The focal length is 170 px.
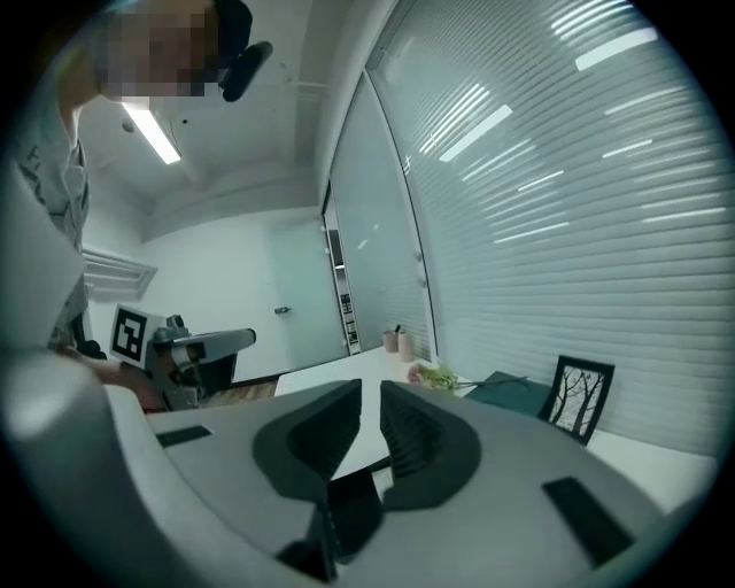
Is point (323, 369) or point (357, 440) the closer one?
point (357, 440)

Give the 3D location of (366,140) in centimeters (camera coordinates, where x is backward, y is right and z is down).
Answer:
(-78.3, -2.0, -87.0)

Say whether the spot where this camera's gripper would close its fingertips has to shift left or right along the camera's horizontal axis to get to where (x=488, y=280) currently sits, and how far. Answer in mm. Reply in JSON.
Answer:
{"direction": "right", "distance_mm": 312}

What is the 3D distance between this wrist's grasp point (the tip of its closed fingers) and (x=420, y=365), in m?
0.408

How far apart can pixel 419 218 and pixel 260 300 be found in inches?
92.57

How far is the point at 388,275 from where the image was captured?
880 millimetres

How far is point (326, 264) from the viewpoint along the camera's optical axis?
252.1 cm

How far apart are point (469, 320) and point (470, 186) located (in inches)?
14.97

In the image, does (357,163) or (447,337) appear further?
(357,163)

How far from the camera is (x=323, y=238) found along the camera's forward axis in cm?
251.2

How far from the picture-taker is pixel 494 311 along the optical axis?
394 mm

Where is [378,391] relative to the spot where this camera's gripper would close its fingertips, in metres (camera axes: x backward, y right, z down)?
(-0.423, 0.033, 0.266)

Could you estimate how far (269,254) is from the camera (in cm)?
222.2

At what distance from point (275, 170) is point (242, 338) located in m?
3.264

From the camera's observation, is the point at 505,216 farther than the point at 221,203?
No

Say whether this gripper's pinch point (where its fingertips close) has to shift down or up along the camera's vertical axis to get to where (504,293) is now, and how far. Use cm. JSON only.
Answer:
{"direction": "up", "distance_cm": 5.7}

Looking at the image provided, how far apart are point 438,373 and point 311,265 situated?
2353mm

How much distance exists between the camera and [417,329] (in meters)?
0.732

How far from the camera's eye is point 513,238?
0.312 metres

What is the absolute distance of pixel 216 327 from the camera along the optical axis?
192.0 cm

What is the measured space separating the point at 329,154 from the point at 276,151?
1449 millimetres

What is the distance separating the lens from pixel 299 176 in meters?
2.405

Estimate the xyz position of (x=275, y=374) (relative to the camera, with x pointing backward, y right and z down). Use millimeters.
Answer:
(-2177, -1375, 1155)

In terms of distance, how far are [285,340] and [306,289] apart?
781 mm

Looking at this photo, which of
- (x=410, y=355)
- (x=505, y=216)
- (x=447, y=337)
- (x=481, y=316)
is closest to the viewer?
(x=505, y=216)

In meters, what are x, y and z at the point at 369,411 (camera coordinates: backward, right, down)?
(-0.434, -0.004, 0.331)

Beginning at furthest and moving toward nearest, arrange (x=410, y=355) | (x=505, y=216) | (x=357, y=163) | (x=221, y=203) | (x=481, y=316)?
(x=221, y=203) → (x=357, y=163) → (x=410, y=355) → (x=481, y=316) → (x=505, y=216)
